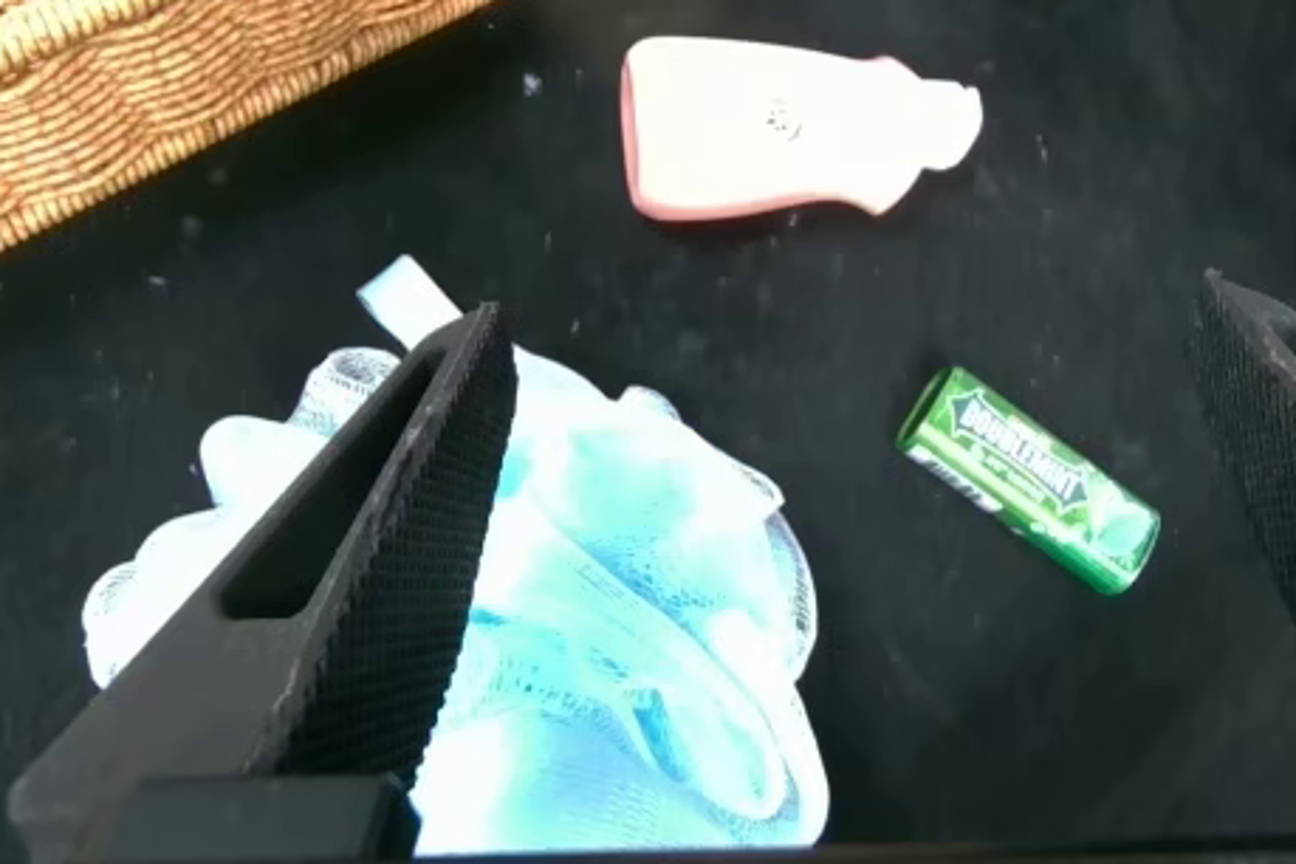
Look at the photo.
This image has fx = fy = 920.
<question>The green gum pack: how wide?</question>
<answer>1.2 in.</answer>
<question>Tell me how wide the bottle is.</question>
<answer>1.8 in.</answer>
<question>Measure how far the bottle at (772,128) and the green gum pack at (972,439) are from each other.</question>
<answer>4.3 in.</answer>
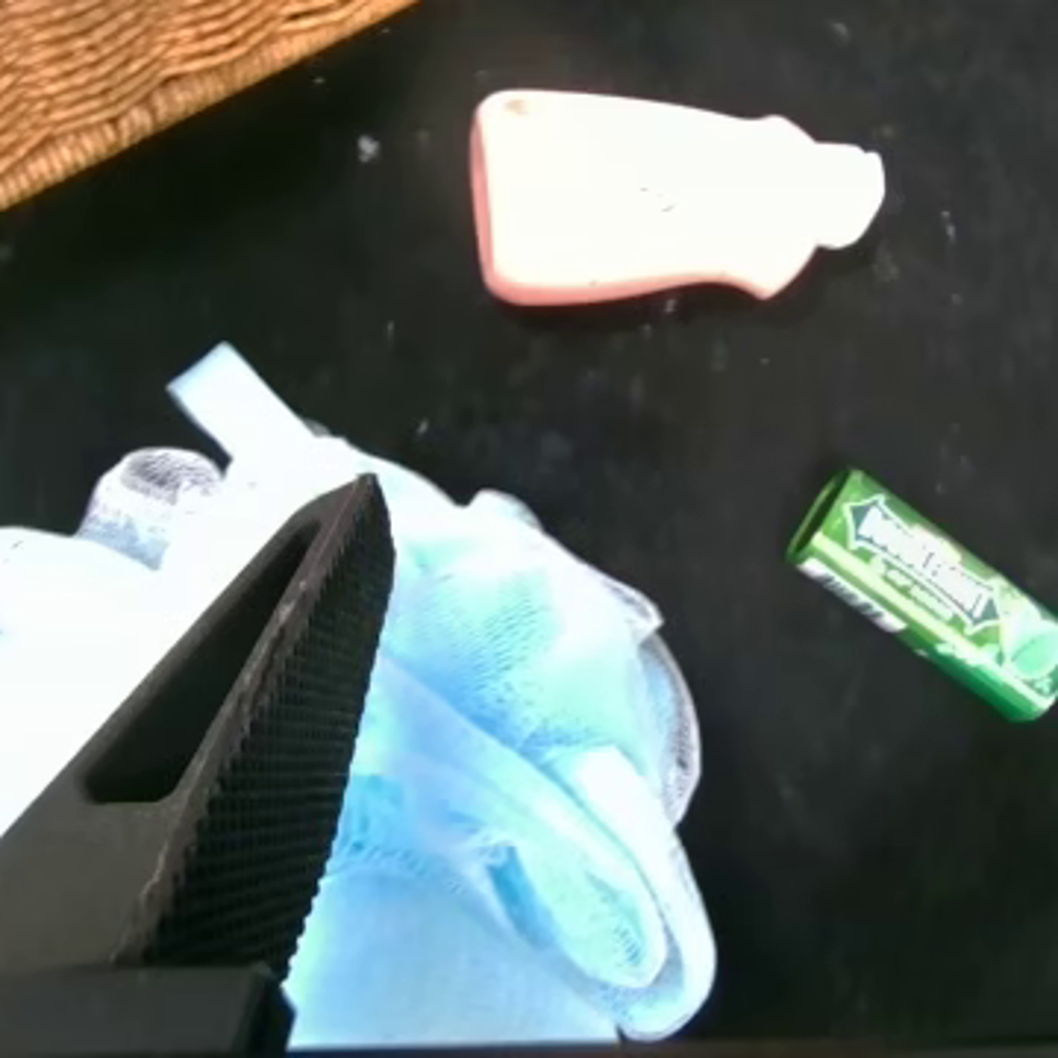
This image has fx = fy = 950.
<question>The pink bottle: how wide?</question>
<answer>1.8 in.</answer>
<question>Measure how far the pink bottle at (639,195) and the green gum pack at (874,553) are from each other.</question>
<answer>4.3 in.</answer>
